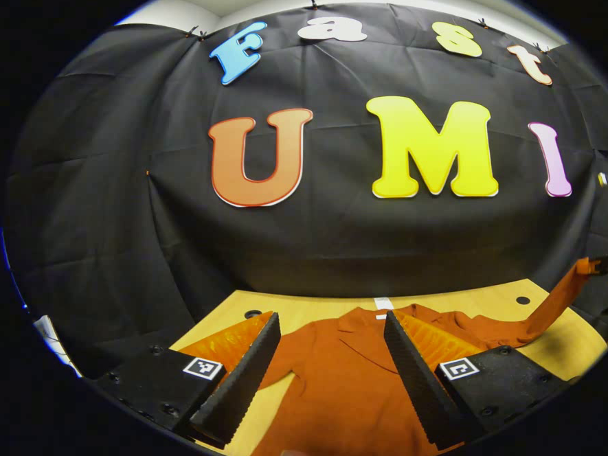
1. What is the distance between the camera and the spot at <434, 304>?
About 513 millimetres from the camera.
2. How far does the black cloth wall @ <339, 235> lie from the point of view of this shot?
About 550 millimetres from the camera.
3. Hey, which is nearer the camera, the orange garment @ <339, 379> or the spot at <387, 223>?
The orange garment @ <339, 379>, I think.
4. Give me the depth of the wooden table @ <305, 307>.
About 610 millimetres.
